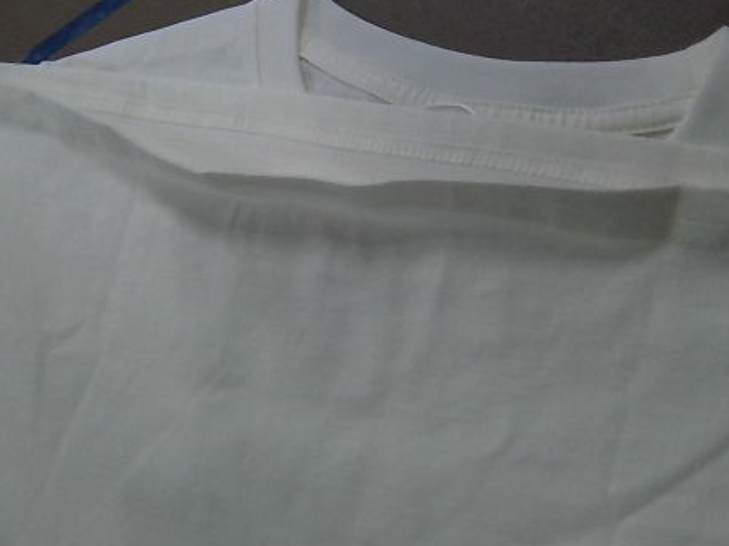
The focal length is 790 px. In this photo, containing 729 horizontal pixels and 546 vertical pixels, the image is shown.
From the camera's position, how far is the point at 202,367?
318 mm

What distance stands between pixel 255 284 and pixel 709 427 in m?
0.173

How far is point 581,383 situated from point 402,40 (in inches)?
5.87

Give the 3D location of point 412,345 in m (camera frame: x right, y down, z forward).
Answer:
(0.018, 0.027, 0.293)

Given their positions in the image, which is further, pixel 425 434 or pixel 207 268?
pixel 207 268

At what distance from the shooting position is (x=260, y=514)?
0.299 meters

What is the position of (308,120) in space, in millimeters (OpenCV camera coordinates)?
(-23, -62, 321)

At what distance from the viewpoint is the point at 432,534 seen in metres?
0.278

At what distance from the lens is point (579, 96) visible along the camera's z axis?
0.290m

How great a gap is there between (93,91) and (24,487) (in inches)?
6.99

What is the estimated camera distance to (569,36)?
0.296m

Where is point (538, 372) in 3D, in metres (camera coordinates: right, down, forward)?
(0.060, 0.035, 0.275)

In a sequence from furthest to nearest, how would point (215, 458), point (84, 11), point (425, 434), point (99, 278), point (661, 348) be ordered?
point (84, 11) → point (99, 278) → point (215, 458) → point (425, 434) → point (661, 348)

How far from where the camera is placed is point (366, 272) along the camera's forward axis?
30.3cm

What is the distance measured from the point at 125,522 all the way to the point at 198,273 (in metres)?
0.106

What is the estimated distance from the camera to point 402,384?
0.291 metres

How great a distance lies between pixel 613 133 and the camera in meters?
0.284

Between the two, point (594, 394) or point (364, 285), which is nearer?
point (594, 394)

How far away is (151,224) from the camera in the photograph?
1.109 ft

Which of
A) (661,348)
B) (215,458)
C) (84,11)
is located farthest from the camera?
(84,11)

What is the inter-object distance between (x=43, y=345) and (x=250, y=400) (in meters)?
0.105

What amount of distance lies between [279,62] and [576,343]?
164mm

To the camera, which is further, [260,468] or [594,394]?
[260,468]
